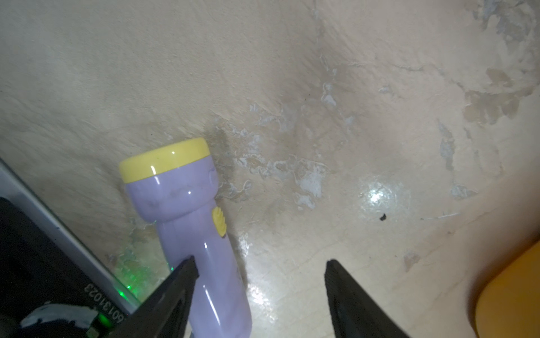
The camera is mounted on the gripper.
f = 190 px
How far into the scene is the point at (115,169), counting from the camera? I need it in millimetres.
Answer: 119
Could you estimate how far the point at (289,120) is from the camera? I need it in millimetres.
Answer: 133
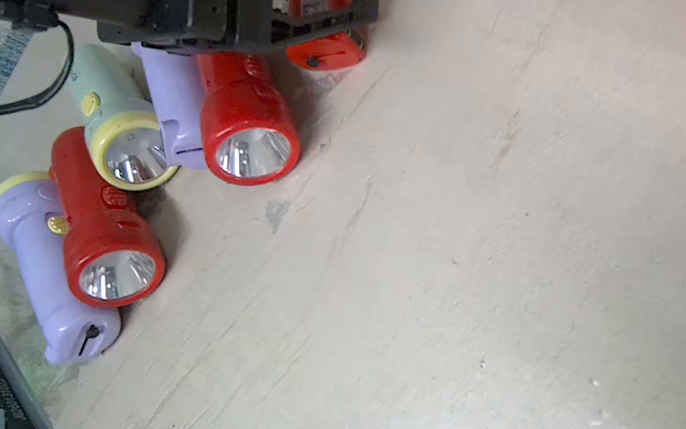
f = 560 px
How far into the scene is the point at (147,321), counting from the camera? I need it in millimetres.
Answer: 371
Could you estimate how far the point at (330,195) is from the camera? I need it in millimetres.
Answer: 304
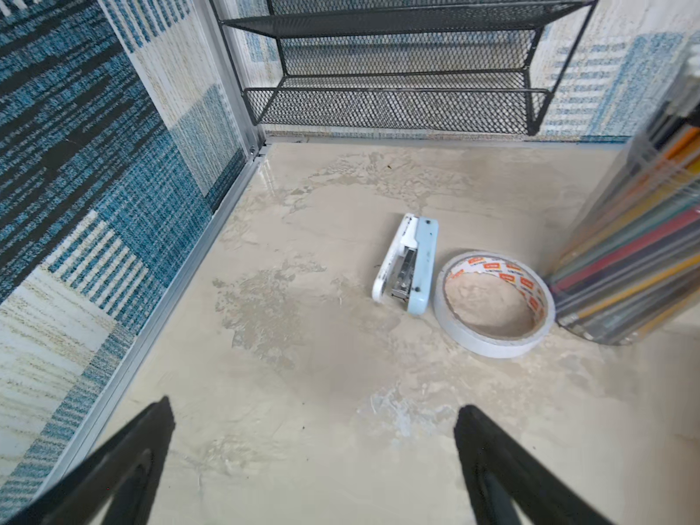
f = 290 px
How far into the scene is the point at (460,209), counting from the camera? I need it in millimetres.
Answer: 365
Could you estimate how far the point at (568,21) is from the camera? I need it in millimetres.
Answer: 342
